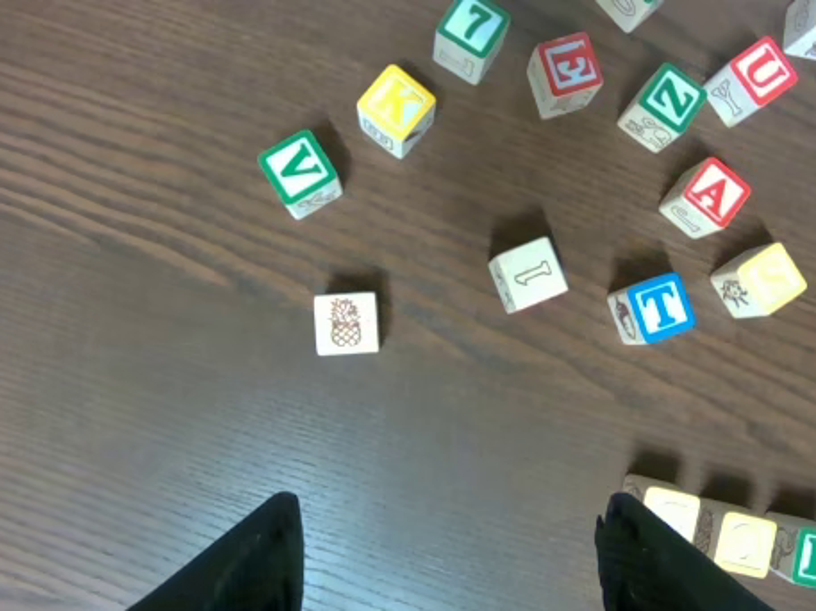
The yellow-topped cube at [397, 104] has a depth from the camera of thirty centimetres.
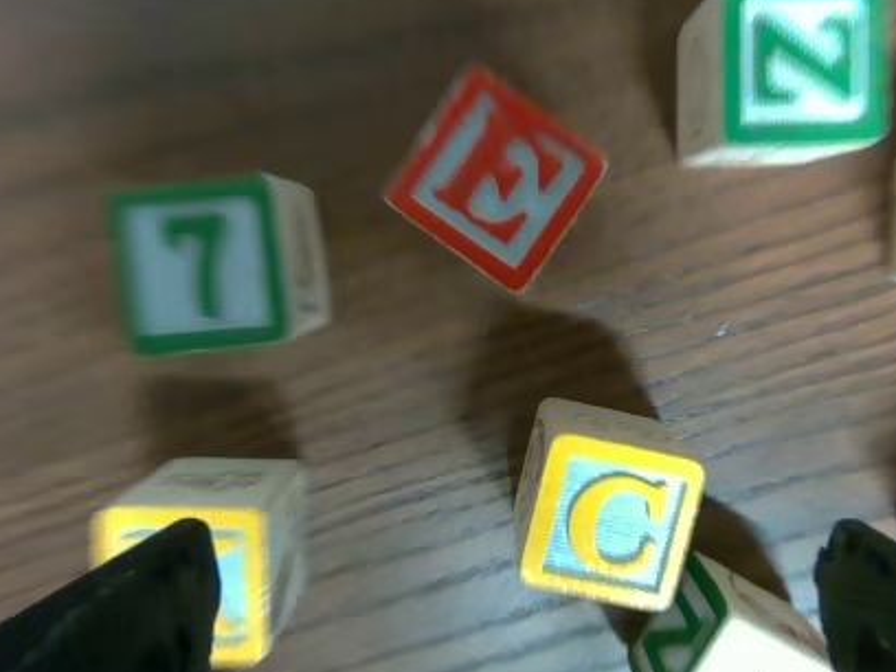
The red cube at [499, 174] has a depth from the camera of twelve centimetres.
